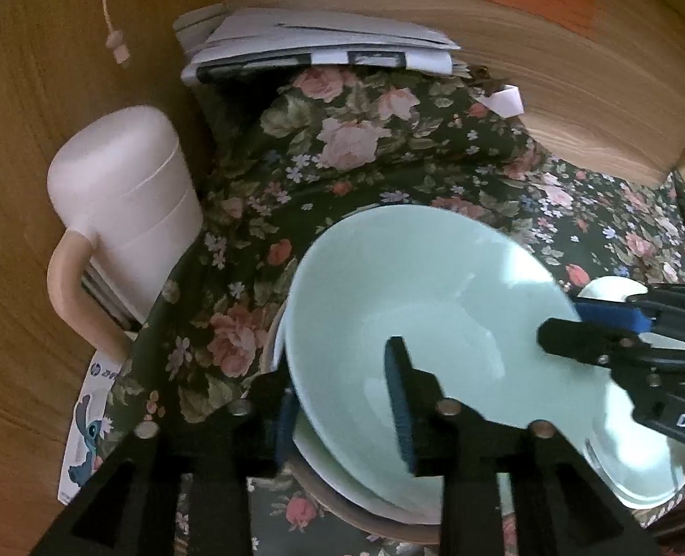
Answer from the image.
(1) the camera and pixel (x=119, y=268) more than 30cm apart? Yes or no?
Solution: no
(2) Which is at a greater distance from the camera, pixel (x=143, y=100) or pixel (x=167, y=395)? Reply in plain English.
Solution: It would be pixel (x=143, y=100).
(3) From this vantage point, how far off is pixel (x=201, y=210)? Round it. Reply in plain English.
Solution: The depth is 19cm.
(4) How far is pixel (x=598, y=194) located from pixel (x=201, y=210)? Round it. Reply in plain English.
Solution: Close to 49cm.
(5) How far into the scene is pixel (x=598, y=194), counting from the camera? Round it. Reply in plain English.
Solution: Approximately 34cm.
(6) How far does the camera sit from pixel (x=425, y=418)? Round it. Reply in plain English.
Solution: Depth: 8cm.
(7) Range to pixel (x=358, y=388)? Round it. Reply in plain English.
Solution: The camera is 13cm from pixel (x=358, y=388).
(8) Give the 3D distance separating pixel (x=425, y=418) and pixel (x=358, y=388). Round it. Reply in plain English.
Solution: They're about 5cm apart.
